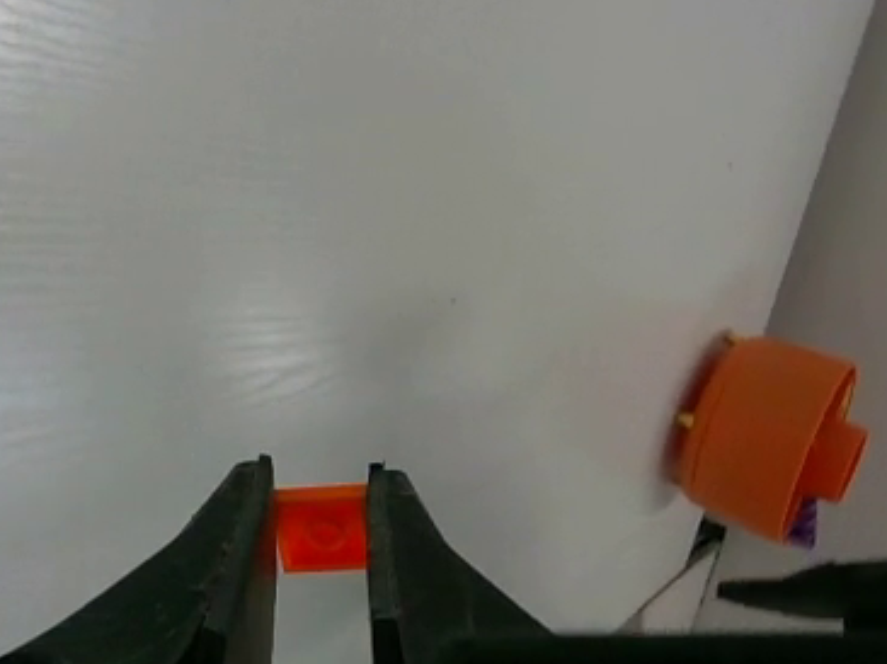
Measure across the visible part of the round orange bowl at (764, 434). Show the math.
Physical size ≈ 14.1 cm
Edge pixels: (738, 527), (798, 347)
Apparent size = √((798 − 738)² + (527 − 347)²) = 190 px
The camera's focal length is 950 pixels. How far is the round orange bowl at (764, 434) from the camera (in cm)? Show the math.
Depth = focal length × physical size / apparent size = 950 × 14.1 / 190 = 70.5 cm
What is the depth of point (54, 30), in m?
0.206
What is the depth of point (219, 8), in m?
0.240
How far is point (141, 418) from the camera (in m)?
0.266
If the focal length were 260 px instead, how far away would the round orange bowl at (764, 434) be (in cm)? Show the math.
Depth = focal length × physical size / apparent size = 260 × 14.1 / 190 = 19.3 cm
